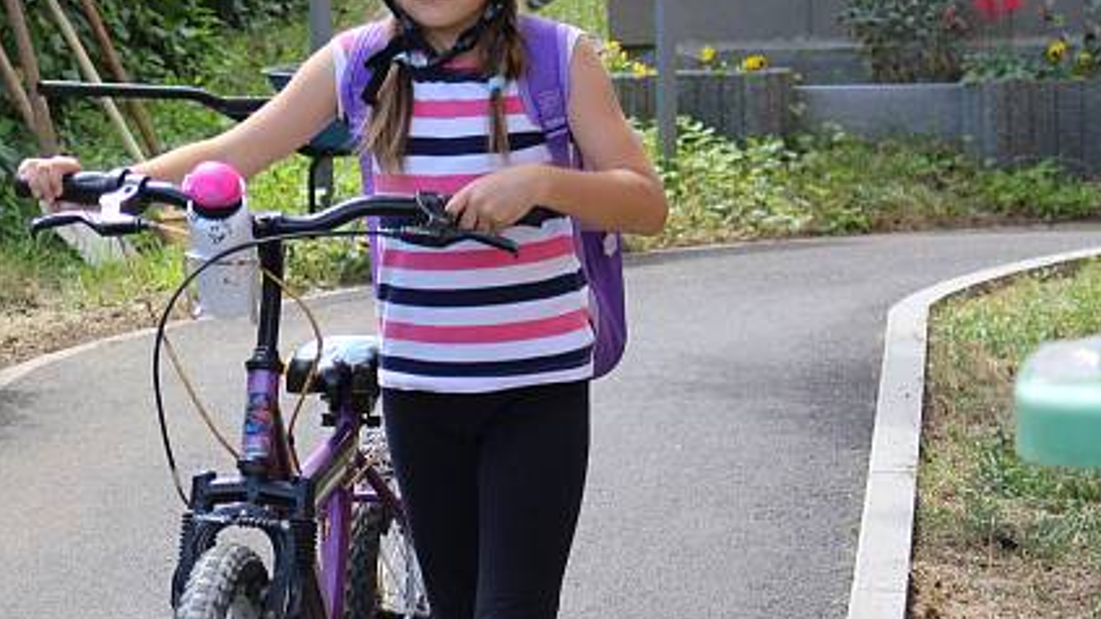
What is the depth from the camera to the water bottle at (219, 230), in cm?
421.1
